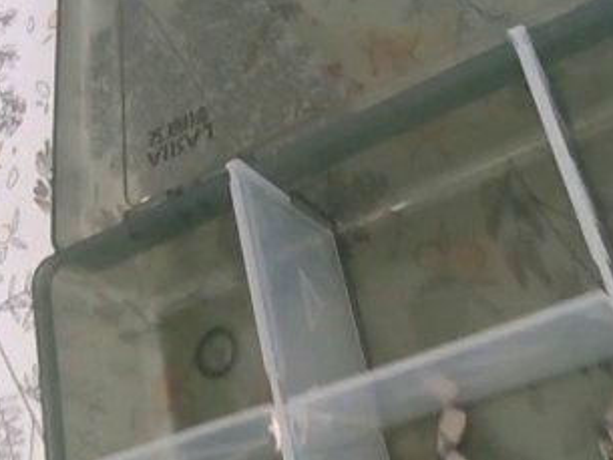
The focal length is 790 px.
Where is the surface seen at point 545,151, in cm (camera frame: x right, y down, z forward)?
(6.7, -2.2, 21.9)

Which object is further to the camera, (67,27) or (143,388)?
(67,27)

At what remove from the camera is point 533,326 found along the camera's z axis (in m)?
0.151

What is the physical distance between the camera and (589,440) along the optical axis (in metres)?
0.189

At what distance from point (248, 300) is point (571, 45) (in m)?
0.122

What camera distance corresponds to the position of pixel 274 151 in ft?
0.667

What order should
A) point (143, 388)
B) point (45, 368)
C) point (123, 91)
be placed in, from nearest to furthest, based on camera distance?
point (45, 368), point (143, 388), point (123, 91)

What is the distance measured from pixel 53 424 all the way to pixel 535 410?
0.415ft

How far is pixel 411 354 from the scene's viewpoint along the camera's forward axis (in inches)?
8.61

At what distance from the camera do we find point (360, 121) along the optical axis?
7.87 inches

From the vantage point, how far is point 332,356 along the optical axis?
0.204 meters

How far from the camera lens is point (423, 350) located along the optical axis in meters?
0.217

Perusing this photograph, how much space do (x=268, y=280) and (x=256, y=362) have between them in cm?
6.4

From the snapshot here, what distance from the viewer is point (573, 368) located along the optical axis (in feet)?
0.633

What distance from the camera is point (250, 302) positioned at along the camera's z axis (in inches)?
9.85

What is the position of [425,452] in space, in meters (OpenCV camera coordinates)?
(0.032, 0.060, 0.207)

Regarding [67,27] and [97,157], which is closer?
[97,157]

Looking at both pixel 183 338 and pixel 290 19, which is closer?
pixel 183 338

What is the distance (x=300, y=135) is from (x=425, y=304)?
6.0 cm

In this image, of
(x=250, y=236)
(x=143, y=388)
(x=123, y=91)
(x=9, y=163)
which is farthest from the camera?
(x=9, y=163)

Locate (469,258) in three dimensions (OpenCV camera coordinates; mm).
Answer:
(46, 8, 220)

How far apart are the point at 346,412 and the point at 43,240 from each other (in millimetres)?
168

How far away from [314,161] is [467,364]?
7.1 centimetres
